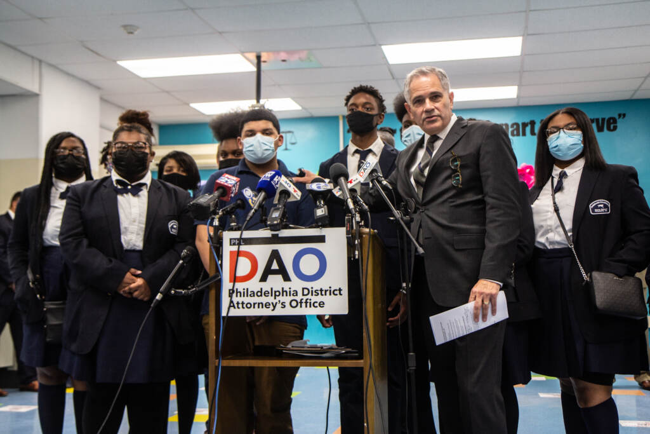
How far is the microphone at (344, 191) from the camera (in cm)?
201.4
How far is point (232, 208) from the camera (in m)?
2.054
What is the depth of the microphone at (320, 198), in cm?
199.8
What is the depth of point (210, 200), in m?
2.033
